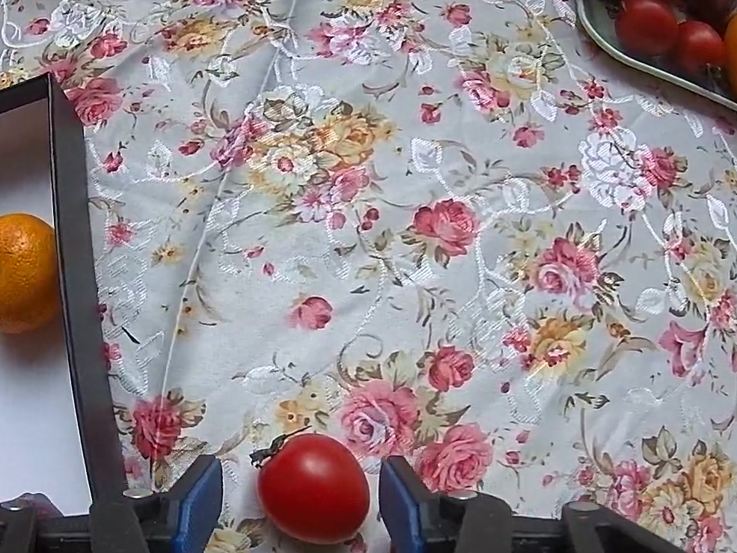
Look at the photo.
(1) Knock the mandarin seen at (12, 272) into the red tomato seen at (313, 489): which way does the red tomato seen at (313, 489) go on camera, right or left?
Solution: Right
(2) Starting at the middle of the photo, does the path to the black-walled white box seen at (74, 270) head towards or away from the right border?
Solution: Away from
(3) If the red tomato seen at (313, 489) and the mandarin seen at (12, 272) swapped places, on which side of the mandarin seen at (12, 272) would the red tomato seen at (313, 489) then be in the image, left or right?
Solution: Left
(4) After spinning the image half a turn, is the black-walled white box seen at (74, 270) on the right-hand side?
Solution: Yes
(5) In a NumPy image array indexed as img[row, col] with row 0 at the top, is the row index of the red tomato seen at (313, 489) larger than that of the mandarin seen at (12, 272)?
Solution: Yes
